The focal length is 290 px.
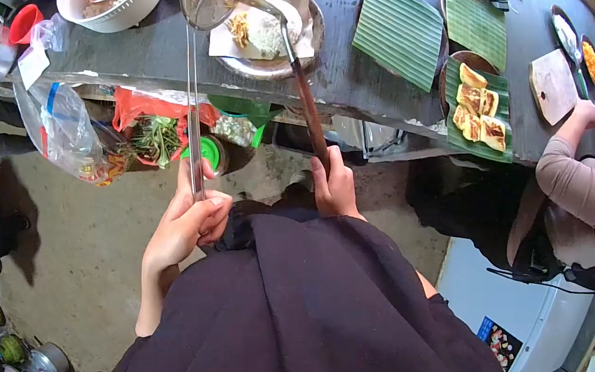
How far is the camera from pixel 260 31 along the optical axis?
398 mm

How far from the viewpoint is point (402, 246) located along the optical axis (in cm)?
147.2

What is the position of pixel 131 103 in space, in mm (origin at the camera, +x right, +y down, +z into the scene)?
(-539, -270, 805)

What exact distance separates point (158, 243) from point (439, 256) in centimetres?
159.8

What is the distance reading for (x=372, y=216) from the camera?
151.0cm

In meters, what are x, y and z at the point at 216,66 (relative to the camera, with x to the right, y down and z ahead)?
(-0.132, -0.200, 0.438)

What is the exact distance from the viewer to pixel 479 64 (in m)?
0.448

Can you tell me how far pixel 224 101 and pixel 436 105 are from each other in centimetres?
57.6

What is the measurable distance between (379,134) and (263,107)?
405mm

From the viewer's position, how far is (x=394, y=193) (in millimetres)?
1434

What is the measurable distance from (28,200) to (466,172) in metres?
2.485

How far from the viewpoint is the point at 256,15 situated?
0.397 meters

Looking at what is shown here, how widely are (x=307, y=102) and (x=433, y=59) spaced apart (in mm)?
261

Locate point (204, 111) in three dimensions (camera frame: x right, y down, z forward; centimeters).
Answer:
(-29.4, -24.0, 86.7)

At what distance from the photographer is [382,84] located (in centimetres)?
46.1

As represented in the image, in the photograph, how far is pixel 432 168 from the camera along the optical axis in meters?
1.255

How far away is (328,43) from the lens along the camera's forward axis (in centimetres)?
44.9
